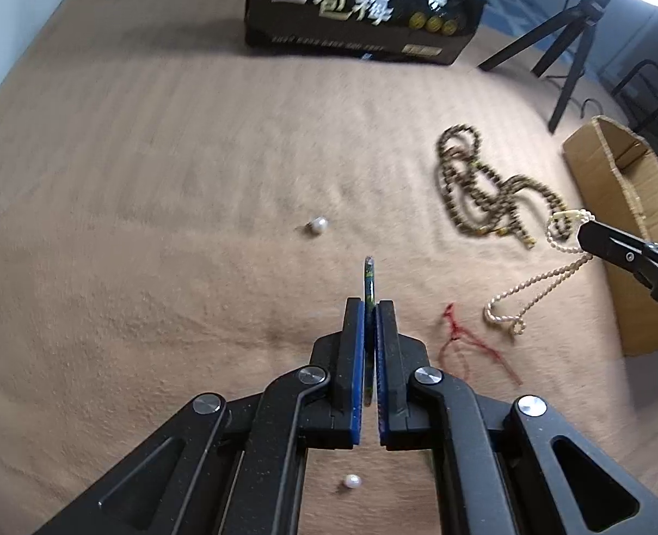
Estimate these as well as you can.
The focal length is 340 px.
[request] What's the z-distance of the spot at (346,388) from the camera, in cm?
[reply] 7.4
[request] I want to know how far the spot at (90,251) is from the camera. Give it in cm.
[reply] 17.3
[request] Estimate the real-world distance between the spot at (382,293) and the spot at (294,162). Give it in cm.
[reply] 10.8
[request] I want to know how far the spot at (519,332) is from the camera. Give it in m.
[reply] 0.212
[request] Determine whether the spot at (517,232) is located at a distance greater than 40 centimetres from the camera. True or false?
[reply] false
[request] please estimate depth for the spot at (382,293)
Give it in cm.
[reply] 20.5
